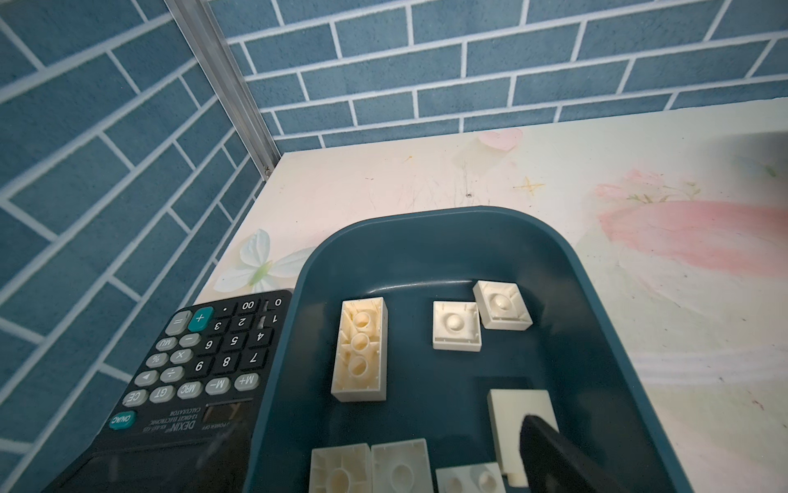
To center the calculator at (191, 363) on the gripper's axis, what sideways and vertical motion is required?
0.145 metres left and 0.068 metres down
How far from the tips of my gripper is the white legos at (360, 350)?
0.091 metres
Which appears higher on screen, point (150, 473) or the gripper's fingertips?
The gripper's fingertips
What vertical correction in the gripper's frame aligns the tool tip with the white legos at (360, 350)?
0.044 metres down
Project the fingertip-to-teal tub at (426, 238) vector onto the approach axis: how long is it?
0.132 metres
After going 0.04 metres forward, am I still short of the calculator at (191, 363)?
Yes
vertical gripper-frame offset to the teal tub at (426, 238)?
0.009 metres up
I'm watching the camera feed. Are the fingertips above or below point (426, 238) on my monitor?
Below
